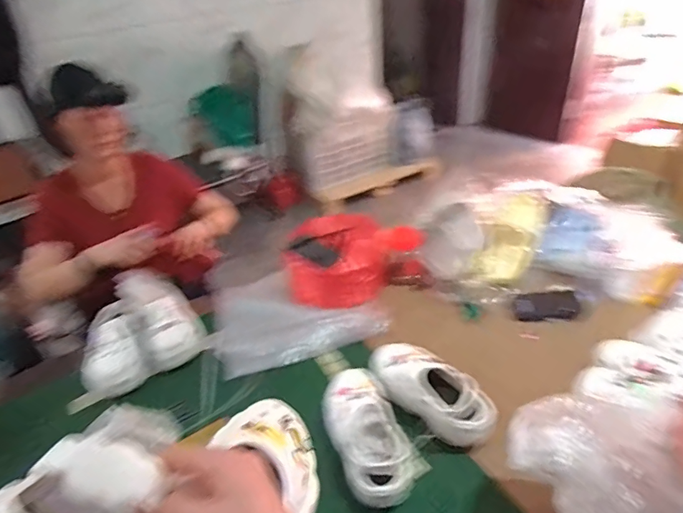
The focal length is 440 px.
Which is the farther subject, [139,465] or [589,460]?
[589,460]

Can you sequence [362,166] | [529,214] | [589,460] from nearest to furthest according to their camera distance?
[589,460], [529,214], [362,166]

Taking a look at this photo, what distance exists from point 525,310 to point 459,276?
17.2 cm

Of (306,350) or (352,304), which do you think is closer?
(306,350)

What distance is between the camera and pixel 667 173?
2364 millimetres

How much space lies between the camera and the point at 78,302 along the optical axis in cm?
124.7

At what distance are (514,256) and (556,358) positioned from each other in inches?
10.16

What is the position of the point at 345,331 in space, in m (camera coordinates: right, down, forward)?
(0.009, 0.173, 1.030)

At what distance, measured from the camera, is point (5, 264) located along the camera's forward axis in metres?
1.418

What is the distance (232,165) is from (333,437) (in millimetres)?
2009

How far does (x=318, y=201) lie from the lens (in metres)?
2.800

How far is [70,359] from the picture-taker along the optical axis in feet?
3.350

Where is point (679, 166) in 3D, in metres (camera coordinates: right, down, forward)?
(1.780, -0.474, 2.331)

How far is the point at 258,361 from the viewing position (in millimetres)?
990

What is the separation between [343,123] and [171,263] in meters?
1.549

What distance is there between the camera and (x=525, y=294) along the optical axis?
3.559 ft

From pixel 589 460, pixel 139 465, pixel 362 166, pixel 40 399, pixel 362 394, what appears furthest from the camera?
pixel 362 166

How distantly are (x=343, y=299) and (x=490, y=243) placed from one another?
39.7cm

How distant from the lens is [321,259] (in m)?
1.191

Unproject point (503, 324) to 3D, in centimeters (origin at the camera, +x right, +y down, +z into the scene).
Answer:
(39.2, 16.5, 107.2)

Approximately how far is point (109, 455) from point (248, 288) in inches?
36.80

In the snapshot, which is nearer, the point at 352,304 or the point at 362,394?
the point at 362,394

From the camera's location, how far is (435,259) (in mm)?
1129
